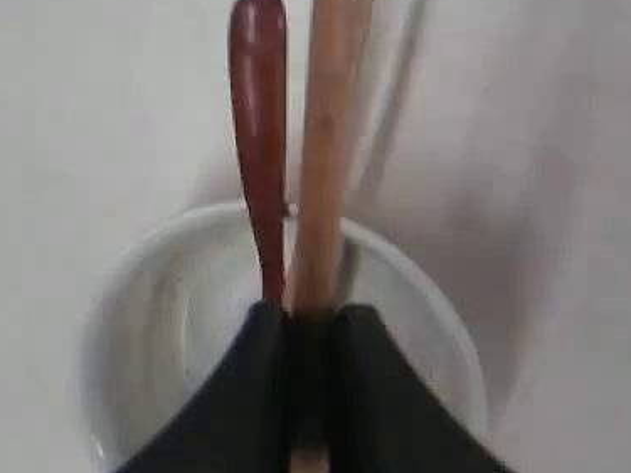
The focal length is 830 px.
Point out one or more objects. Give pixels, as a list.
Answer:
- spoon [259, 108]

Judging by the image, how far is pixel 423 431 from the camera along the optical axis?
0.282 feet

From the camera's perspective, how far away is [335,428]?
0.086 m

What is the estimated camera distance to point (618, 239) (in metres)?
0.272

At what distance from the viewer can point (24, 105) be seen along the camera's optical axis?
296mm

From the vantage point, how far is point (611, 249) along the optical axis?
0.273m

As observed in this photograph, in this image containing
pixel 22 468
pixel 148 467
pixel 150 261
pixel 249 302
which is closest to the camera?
pixel 148 467

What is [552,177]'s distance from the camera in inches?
10.63

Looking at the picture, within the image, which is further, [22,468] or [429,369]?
[22,468]

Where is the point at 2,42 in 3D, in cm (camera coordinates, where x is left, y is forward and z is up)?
(11.2, 29.0, 6.9)

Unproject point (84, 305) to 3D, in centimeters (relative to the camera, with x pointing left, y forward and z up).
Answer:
(8.7, 31.5, -2.6)

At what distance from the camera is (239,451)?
0.081 meters

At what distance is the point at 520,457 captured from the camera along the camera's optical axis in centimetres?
30.0

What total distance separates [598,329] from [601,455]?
4.5cm

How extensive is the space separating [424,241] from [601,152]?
2.49 inches

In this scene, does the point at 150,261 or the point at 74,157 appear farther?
the point at 74,157

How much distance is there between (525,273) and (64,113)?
0.558 ft

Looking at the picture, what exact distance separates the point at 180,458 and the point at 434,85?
208 mm
